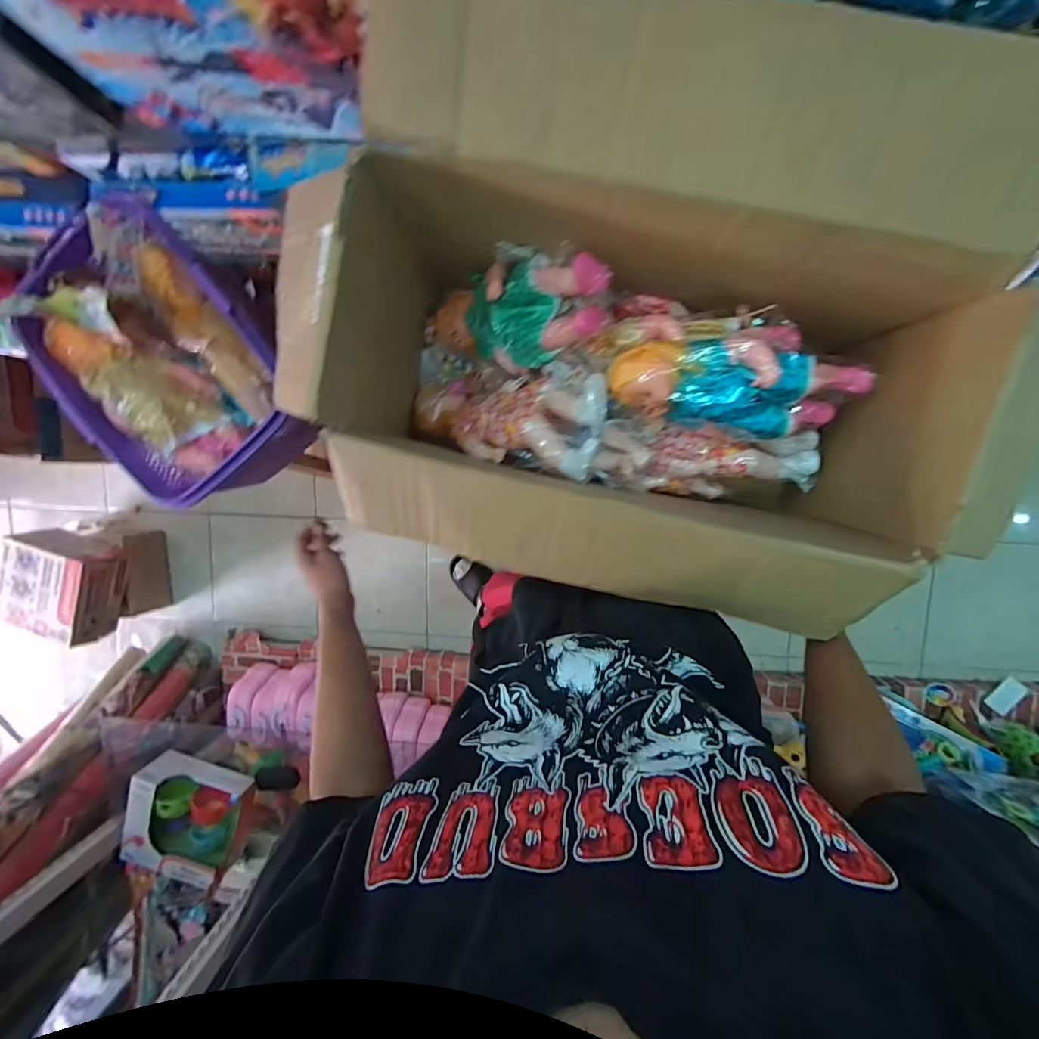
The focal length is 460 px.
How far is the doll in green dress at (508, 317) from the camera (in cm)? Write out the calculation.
Endpoints: (431, 317), (610, 317)
Real size: about 25.3 cm
Size in the image = 610 - 431 = 179 px
Depth = focal length * real size / size in the image = 460 * 25.3 / 179 = 65.0 cm
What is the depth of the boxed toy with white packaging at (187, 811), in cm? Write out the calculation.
Endpoints: (202, 759), (162, 876)
Real size: about 29.9 cm
Size in the image = sqrt((202 - 162)^2 + (876 - 759)^2) = 124 px
Depth = focal length * real size / size in the image = 460 * 29.9 / 124 = 110.9 cm
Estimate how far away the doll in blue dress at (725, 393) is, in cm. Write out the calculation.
Endpoints: (621, 353), (855, 398)
Real size: about 31.0 cm
Size in the image = sqrt((855 - 621)^2 + (398 - 353)^2) = 238 px
Depth = focal length * real size / size in the image = 460 * 31.0 / 238 = 59.9 cm
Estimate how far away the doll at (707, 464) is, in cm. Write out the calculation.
Endpoints: (597, 456), (818, 470)
Real size: about 33.3 cm
Size in the image = sqrt((818 - 597)^2 + (470 - 456)^2) = 221 px
Depth = focal length * real size / size in the image = 460 * 33.3 / 221 = 69.3 cm
